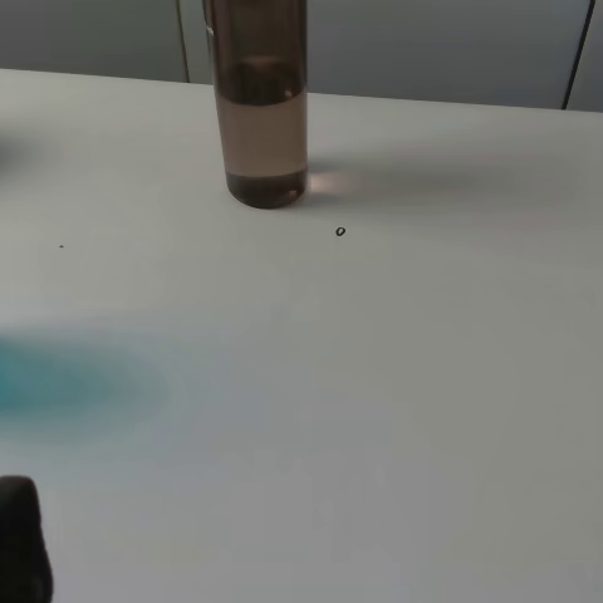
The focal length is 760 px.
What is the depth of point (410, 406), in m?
0.449
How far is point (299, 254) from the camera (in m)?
0.535
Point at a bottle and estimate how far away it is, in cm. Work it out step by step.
Pixel: (256, 37)
Edges: (217, 104), (305, 103)
Size in pixels = √((305 - 217)² + (104 - 103)²) = 88 px
Real size ≈ 5.9 cm
Depth = focal length × real size / size in pixels = 760 × 5.9 / 88 = 51.0 cm
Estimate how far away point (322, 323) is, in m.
0.490
